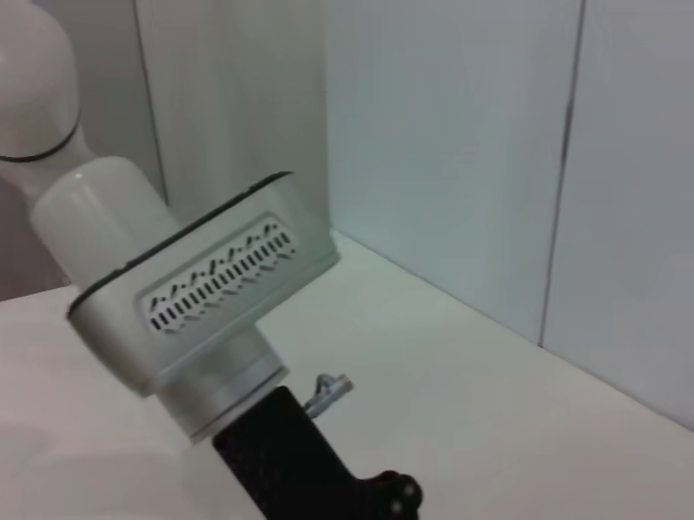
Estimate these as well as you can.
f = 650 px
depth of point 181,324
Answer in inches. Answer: 10.4 in
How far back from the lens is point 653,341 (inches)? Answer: 19.8 in
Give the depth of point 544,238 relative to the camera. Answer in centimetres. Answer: 57.1 cm
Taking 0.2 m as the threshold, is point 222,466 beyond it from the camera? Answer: yes
